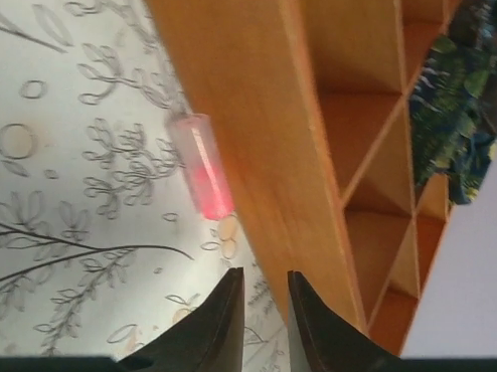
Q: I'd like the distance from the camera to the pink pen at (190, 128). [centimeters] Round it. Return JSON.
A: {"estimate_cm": 15}
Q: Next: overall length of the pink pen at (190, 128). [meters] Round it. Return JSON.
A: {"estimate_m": 0.04}
